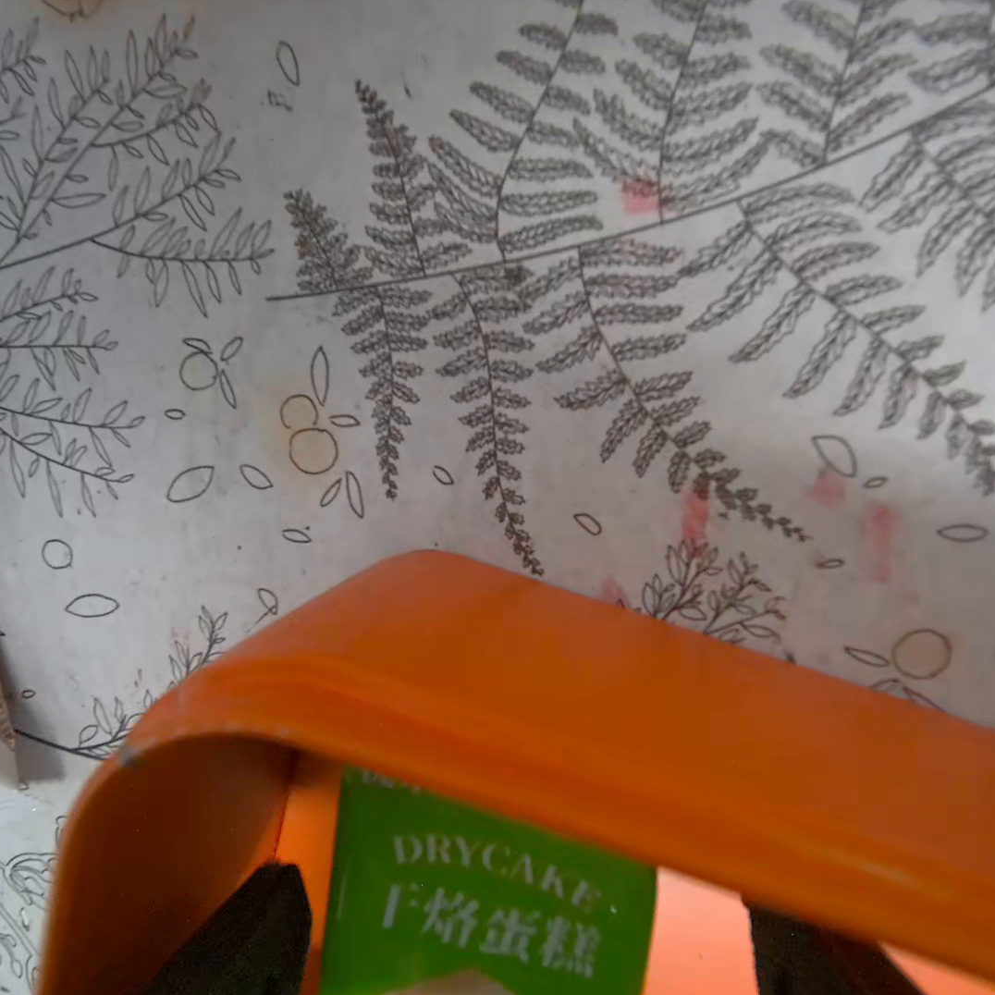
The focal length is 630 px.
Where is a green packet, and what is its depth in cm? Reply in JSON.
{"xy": [487, 929], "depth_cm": 7.9}
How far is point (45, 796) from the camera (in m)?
0.130
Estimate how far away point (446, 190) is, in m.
0.100
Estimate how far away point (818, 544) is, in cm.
10.0
